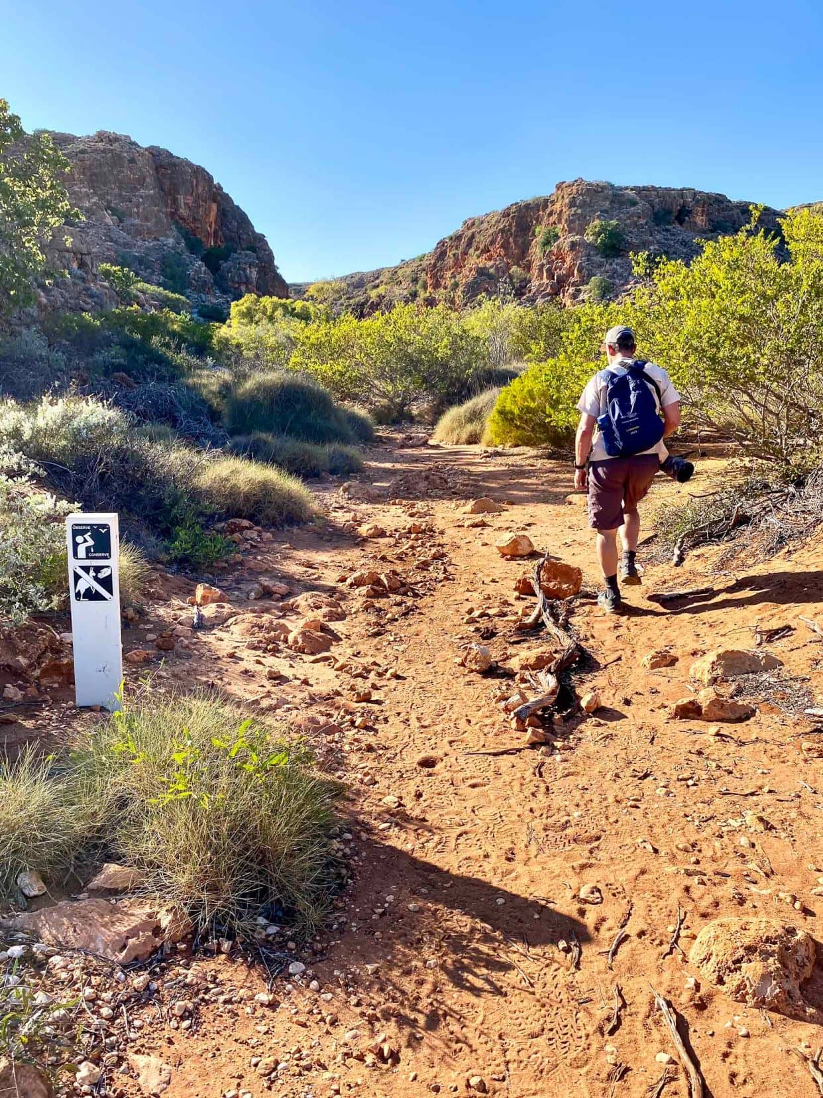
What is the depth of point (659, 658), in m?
4.184
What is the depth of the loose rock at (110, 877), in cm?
239.3
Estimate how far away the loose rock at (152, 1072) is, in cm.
182.2
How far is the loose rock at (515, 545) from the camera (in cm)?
677.7
